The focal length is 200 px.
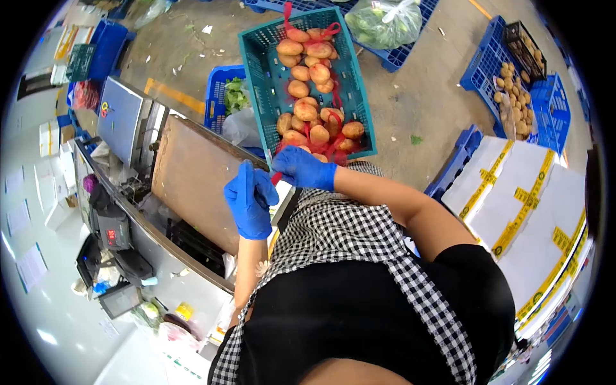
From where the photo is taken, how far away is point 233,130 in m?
0.83

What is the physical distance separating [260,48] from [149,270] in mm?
1276

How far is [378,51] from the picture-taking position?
0.83 meters

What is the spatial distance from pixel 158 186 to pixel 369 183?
39.25 inches

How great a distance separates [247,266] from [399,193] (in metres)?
0.30

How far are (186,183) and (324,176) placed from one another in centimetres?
71.0

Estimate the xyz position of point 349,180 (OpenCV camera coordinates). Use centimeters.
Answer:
(9.7, -2.9, 38.1)

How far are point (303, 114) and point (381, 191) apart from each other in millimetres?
499

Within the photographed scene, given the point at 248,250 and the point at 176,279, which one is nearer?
the point at 248,250

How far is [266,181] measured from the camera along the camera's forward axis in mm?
272

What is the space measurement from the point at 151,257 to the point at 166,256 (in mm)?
148

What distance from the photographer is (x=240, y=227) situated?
275mm

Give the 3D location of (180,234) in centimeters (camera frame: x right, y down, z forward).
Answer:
(-89.3, 30.1, 126.4)

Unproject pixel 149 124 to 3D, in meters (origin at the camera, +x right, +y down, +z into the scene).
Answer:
(-0.881, -0.414, 0.851)

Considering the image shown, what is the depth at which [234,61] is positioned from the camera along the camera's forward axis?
1120 millimetres

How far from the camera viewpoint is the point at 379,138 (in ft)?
3.82

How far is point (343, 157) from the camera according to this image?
670 mm

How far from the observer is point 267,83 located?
0.79 m

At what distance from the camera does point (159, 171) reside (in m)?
0.81
